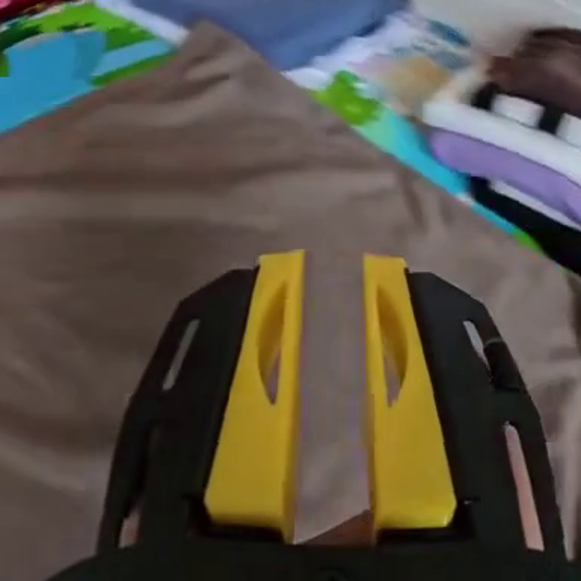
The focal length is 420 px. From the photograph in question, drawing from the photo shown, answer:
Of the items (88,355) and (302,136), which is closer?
(88,355)

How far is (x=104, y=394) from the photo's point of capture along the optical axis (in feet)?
0.81

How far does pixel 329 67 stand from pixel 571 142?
284mm

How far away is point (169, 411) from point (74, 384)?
206 millimetres

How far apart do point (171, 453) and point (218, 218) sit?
27.5 cm

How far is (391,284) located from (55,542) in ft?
0.76

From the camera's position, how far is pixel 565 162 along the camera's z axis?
1.049 ft

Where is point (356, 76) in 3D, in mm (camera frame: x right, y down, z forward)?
(78, -262, 475)

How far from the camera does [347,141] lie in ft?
1.29

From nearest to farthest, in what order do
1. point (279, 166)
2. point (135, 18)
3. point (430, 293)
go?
1. point (430, 293)
2. point (279, 166)
3. point (135, 18)

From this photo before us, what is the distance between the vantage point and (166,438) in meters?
0.07

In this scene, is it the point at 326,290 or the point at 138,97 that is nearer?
the point at 326,290

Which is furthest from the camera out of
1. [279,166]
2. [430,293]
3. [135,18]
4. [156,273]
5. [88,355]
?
[135,18]

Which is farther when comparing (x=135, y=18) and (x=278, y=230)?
(x=135, y=18)

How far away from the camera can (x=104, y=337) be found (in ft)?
0.87

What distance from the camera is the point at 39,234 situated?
11.72 inches

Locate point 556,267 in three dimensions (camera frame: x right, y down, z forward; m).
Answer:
(0.234, -0.018, 0.330)

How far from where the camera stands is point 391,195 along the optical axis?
1.200ft

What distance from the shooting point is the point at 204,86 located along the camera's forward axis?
40.6cm

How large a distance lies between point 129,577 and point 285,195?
1.066 ft

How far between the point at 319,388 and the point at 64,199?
9.78 inches

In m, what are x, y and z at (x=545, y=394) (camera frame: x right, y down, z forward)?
(0.187, 0.080, 0.275)

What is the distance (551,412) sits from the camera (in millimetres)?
268
